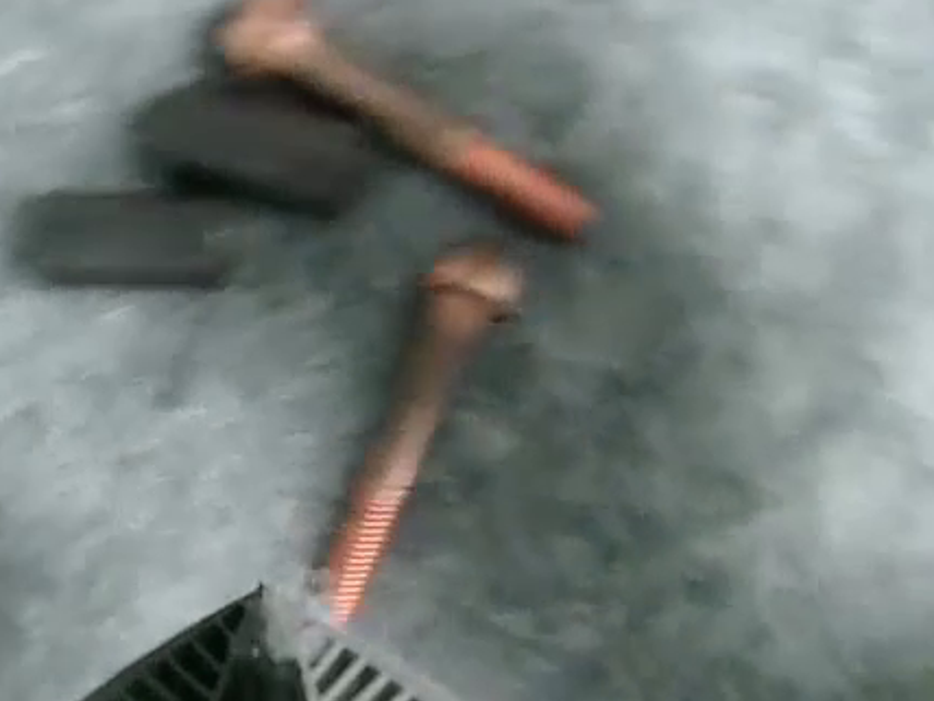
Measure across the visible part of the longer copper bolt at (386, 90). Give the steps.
Actual size ≈ 6.4 cm
Edges: (233, 13), (547, 172)
Size in the image = √((547 − 233)² + (172 − 13)²) = 352 px
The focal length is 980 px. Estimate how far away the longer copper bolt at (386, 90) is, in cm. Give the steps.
Depth = focal length × actual size / size in the image = 980 × 6.4 / 352 = 17.8 cm
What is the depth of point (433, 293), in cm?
18.4
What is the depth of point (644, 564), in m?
0.189
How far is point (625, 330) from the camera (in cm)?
18.7
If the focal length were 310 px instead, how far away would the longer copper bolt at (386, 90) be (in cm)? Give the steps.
Depth = focal length × actual size / size in the image = 310 × 6.4 / 352 = 5.6 cm
